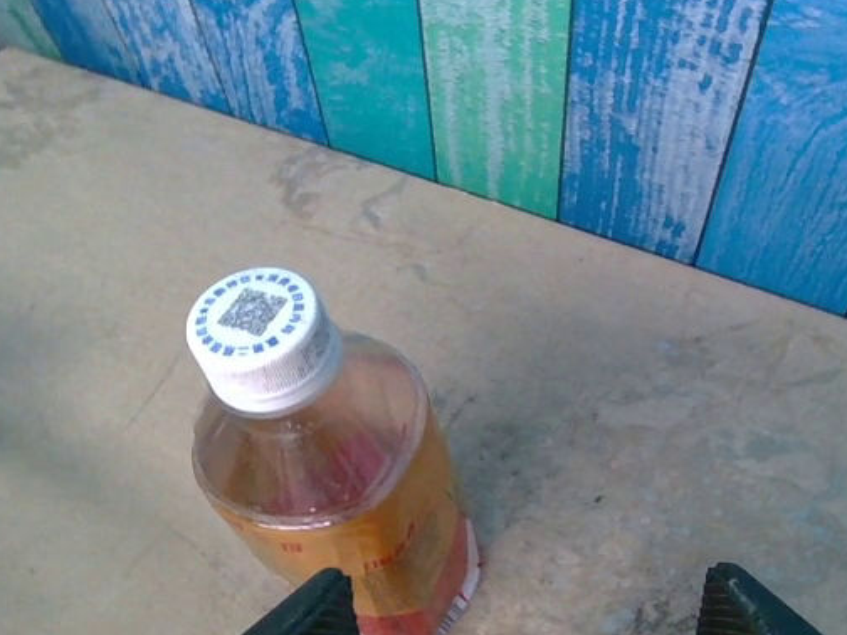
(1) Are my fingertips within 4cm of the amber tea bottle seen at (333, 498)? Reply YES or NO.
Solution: NO.
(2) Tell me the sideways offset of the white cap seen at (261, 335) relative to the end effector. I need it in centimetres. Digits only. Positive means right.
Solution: -5.7
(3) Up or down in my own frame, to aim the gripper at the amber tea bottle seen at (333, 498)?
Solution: down
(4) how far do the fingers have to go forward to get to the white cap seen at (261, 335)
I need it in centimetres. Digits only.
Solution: 5.8
